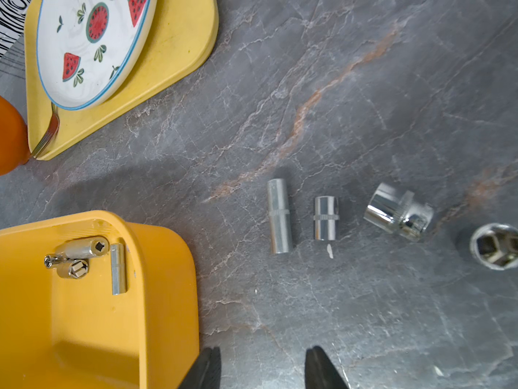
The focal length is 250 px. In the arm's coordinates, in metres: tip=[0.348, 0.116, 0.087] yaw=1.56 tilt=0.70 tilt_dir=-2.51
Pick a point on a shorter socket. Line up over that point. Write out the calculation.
Shorter socket: at (325, 217)
Going straight down, the gripper lands at: (316, 310)
Error right in the image ≈ 0.011 m
Error up in the image ≈ 0.056 m
Image right, in the arm's axes = (cos(yaw), sin(yaw)) = (cos(1.56), sin(1.56)) = (0.011, 1.000)
Image up, in the arm's axes = (-sin(yaw), cos(yaw)) = (-1.000, 0.011)
Move = error right · image right + error up · image up = 0.011 · (0.011, 1.000) + 0.056 · (-1.000, 0.011) = (-0.056, 0.012) m
New position = tip + move = (0.348, 0.116) + (-0.056, 0.012) = (0.292, 0.128) m
Distance to move = √((-0.056)² + 0.012²) = 0.057 m
Already lined up (within 0.02 m)? 0.057 ≥ 0.02, so no
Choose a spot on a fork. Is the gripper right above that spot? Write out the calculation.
Fork: at (52, 129)
Going straight down, the gripper lands at: (316, 310)
Error right in the image ≈ -0.337 m
Error up in the image ≈ 0.176 m
Image right, in the arm's axes = (cos(yaw), sin(yaw)) = (cos(1.56), sin(1.56)) = (0.011, 1.000)
Image up, in the arm's axes = (-sin(yaw), cos(yaw)) = (-1.000, 0.011)
Move = error right · image right + error up · image up = -0.337 · (0.011, 1.000) + 0.176 · (-1.000, 0.011) = (-0.180, -0.335) m
New position = tip + move = (0.348, 0.116) + (-0.180, -0.335) = (0.168, -0.219) m
Distance to move = √((-0.180)² + (-0.335)²) = 0.380 m
Lined up (within 0.02 m)? 0.380 ≥ 0.02, so no
